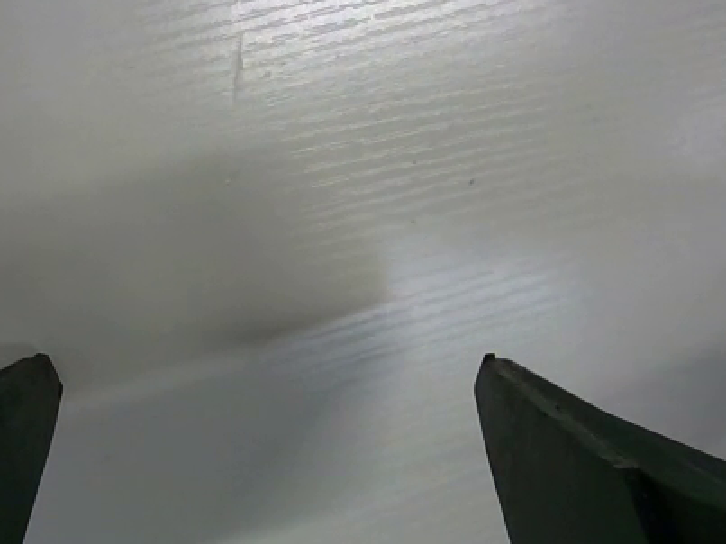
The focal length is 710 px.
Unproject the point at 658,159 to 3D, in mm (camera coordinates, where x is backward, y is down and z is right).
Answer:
(-187, -29, 75)

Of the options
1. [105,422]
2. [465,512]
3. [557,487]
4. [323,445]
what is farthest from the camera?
[465,512]

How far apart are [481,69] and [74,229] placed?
9.5cm

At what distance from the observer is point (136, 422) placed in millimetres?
157

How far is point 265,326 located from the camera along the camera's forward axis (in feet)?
0.530

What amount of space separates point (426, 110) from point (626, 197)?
0.204 ft

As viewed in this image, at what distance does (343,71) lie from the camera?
150 mm

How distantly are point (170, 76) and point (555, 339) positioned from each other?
4.72 inches

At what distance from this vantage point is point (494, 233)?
17.6cm

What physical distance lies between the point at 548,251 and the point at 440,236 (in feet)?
0.102

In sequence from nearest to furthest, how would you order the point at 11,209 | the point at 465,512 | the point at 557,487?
the point at 557,487 < the point at 11,209 < the point at 465,512

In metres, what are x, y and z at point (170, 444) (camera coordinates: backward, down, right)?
(-0.162, 0.040, -0.045)

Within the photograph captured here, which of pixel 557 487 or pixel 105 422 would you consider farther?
pixel 105 422

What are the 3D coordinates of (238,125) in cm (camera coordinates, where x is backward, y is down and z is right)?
(-14.6, -3.0, -2.6)

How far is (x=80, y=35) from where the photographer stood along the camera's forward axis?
0.130m

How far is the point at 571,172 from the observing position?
17.9 cm

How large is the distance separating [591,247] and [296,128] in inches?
3.38

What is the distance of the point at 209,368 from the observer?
0.523 ft

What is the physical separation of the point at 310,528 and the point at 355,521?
0.041ft

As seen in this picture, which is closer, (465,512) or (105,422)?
(105,422)

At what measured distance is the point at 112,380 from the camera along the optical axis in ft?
0.498

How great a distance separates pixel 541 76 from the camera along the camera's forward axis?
16.8 cm

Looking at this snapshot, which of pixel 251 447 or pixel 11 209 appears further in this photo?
pixel 251 447
